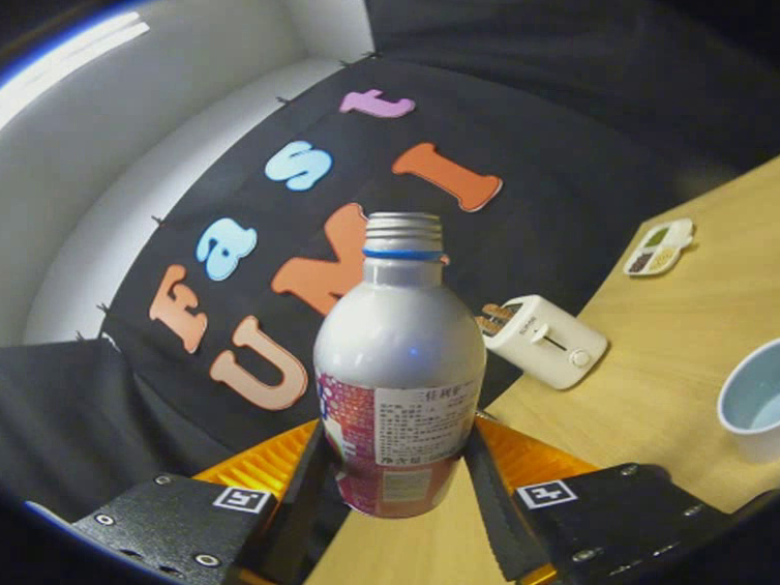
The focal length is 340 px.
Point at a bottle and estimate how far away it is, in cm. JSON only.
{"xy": [399, 344], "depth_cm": 9.8}
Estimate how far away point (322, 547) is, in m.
0.77
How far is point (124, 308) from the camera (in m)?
1.03
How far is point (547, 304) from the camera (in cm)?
42.5
